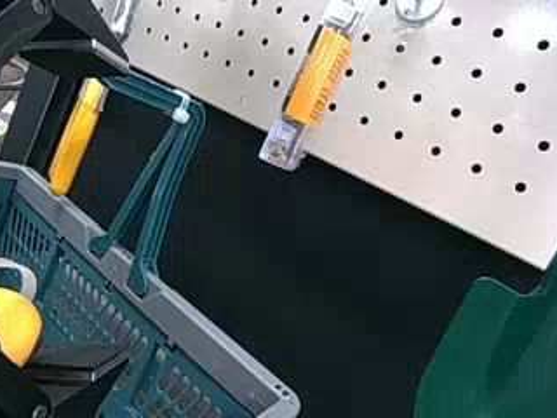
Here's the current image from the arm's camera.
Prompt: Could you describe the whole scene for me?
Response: A tilted view looks onto a black surface, with a teal, grey-rimmed basket at the lower left and a pale panel full of small holes across the top. A clear item with an orange label lies over the panel's edge, and a dark green object comes in from the lower right. Black gripper parts show along the left edge, near some yellow objects.

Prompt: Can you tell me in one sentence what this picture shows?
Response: A teal and grey plastic basket with its handles up sits on a black surface beside a pale perforated panel, with an orange-labelled clear item and a dark green object nearby.

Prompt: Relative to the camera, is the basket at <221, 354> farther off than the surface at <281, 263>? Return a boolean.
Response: False

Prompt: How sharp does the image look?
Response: Slightly soft and low-resolution

